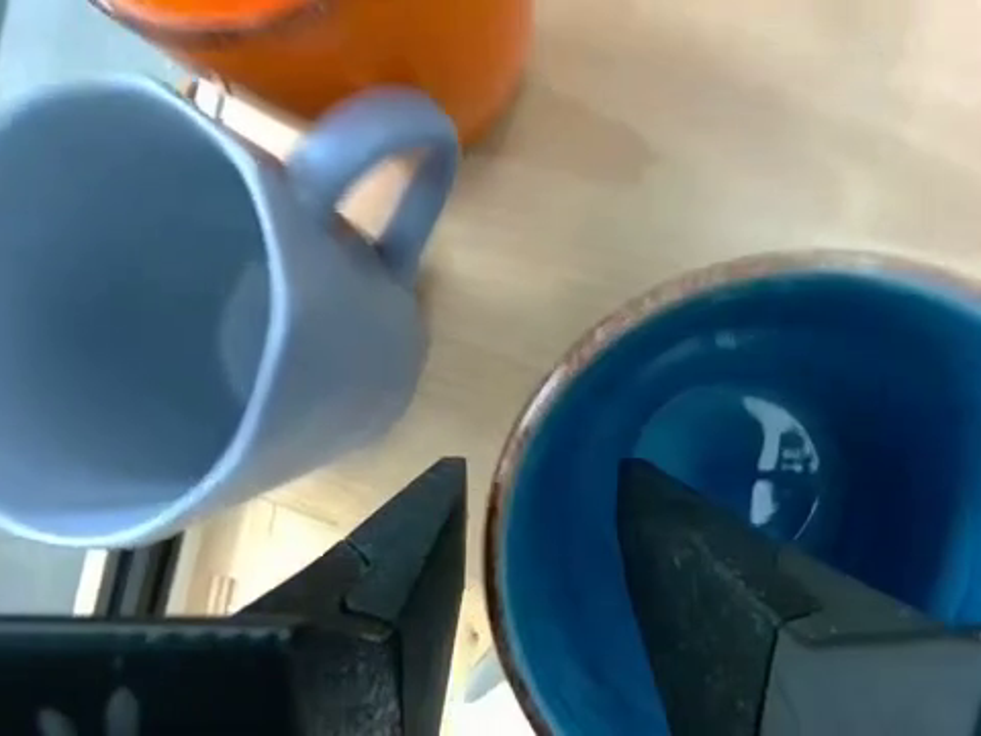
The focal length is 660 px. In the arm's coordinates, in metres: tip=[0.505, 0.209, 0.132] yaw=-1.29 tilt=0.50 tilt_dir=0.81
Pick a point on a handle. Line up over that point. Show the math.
Handle: at (389, 121)
Spot straight below the gripper: (608, 461)
Error right in the image ≈ -0.030 m
Error up in the image ≈ 0.068 m
Image right, in the arm's axes = (cos(yaw), sin(yaw)) = (cos(-1.29), sin(-1.29)) = (0.277, -0.961)
Image up, in the arm's axes = (-sin(yaw), cos(yaw)) = (0.961, 0.277)
Move = error right × image right + error up × image up = -0.030 × (0.277, -0.961) + 0.068 × (0.961, 0.277) = (0.057, 0.048) m
Goal = tip + move = (0.505, 0.209) + (0.057, 0.048) = (0.562, 0.257) m
Distance to move = √(0.057² + 0.048²) = 0.075 m
Lined up already (within 0.02 m)? 0.075 ≥ 0.02, so no
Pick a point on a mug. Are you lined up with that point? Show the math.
Mug: at (162, 338)
Spot straight below the gripper: (608, 461)
Error right in the image ≈ -0.120 m
Error up in the image ≈ 0.037 m
Image right, in the arm's axes = (cos(yaw), sin(yaw)) = (cos(-1.29), sin(-1.29)) = (0.277, -0.961)
Image up, in the arm's axes = (-sin(yaw), cos(yaw)) = (0.961, 0.277)
Move = error right × image right + error up × image up = -0.120 × (0.277, -0.961) + 0.037 × (0.961, 0.277) = (0.002, 0.126) m
Goal = tip + move = (0.505, 0.209) + (0.002, 0.126) = (0.507, 0.335) m
Distance to move = √(0.002² + 0.126²) = 0.126 m
Lined up (within 0.02 m)? 0.126 ≥ 0.02, so no
